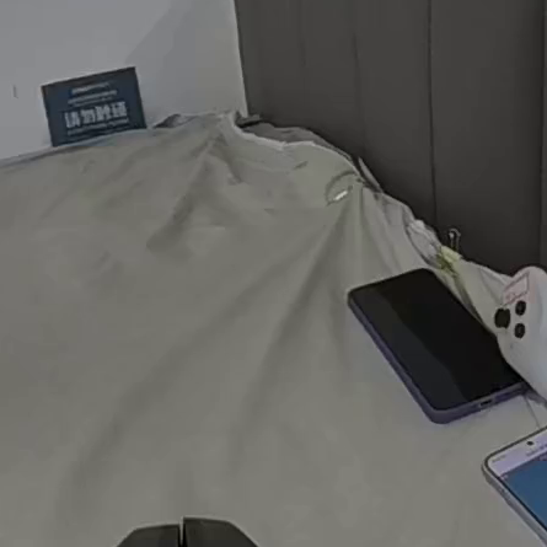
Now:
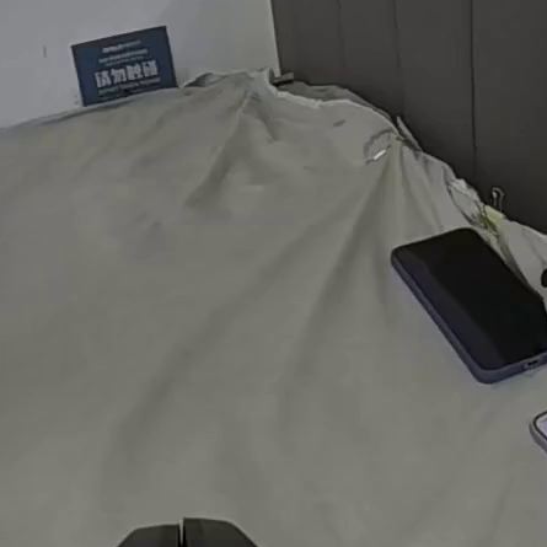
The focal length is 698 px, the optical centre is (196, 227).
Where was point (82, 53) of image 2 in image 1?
[52, 93]
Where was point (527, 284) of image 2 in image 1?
[482, 323]
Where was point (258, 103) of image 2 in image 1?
[223, 145]
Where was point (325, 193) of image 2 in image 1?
[285, 234]
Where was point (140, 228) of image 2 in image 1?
[102, 268]
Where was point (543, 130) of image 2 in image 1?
[500, 171]
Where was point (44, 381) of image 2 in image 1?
[2, 420]
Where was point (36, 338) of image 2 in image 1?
out of view
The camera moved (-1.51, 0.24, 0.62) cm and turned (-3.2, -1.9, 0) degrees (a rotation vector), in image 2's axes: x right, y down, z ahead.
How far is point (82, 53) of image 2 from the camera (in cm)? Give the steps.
In image 1: (52, 93)
Lens distortion: small
Corrected for the turn = (52, 93) rotated by (3.2, 1.9, 0) degrees = (74, 53)
Shift in x = 74 - 82 = -8 px, too small to triangulate
Depth by eye ~ 122.6 cm
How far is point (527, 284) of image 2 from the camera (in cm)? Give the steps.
In image 1: (482, 323)
Lens distortion: too large to triangulate
Depth by eye ~ 48.4 cm
